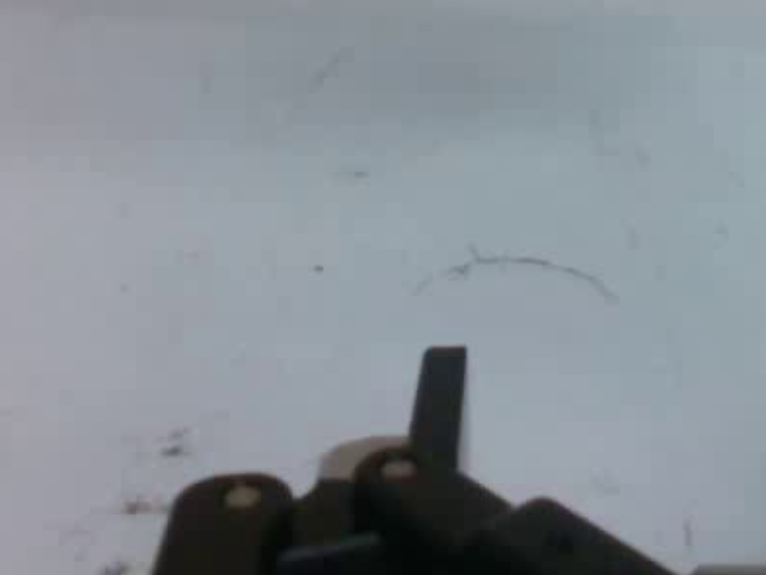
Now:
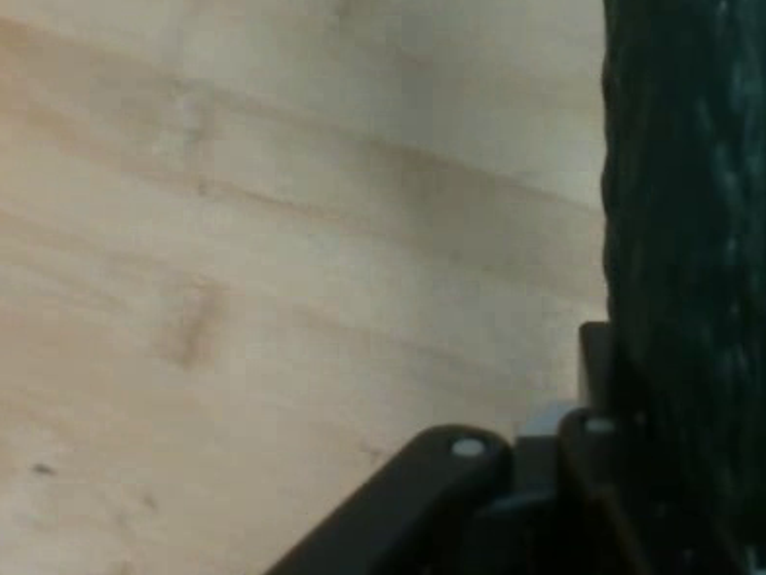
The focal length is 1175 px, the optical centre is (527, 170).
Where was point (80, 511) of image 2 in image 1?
out of view
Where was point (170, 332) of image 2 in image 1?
out of view
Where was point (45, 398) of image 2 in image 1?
out of view
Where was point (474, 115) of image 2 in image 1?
out of view
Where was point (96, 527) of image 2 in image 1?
out of view
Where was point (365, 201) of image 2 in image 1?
out of view
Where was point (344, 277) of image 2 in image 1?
out of view
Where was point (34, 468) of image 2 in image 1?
out of view
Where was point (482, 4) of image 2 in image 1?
out of view
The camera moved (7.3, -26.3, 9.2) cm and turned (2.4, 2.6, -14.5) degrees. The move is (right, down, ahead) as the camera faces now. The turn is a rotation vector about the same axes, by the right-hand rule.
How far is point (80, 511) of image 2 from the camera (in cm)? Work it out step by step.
In image 1: out of view, so can't triangulate
Estimated depth ≈ 29.6 cm
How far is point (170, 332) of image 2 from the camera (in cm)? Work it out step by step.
In image 1: out of view, so can't triangulate
Estimated depth ≈ 30.3 cm
